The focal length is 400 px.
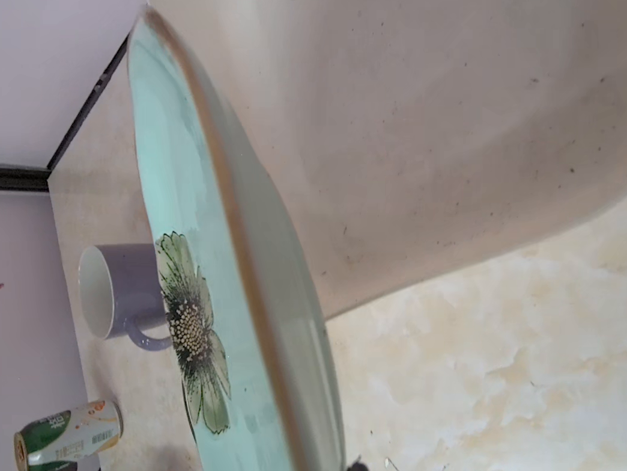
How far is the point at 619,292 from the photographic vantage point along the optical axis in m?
0.186

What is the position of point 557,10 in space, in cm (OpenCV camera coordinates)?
(12.2, -10.5, 20.2)

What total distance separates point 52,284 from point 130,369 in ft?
0.987

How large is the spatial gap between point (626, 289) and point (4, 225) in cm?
87.9

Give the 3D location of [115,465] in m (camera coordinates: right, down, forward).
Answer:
(-0.300, 0.327, 0.611)

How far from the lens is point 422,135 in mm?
255

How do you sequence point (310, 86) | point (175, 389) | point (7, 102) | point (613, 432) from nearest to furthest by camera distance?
point (613, 432), point (310, 86), point (175, 389), point (7, 102)

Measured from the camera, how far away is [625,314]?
0.607 ft

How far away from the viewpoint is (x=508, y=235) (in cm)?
22.1

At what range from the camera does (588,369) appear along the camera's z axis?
0.196 metres

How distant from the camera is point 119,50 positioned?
56.7 cm

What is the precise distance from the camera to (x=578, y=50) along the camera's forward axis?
19.6cm

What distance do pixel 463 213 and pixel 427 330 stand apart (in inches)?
2.91

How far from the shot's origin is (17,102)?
2.023 ft

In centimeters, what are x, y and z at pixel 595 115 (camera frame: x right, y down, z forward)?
(13.7, -5.4, 19.2)

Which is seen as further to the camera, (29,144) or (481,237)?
(29,144)

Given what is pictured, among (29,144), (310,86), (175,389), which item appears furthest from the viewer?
(29,144)

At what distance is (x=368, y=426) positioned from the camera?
0.952 feet

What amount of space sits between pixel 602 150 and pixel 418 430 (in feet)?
0.623

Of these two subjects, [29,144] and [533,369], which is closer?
[533,369]

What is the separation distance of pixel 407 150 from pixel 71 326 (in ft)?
2.376

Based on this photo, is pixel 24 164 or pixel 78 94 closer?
pixel 78 94

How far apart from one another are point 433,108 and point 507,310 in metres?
0.121
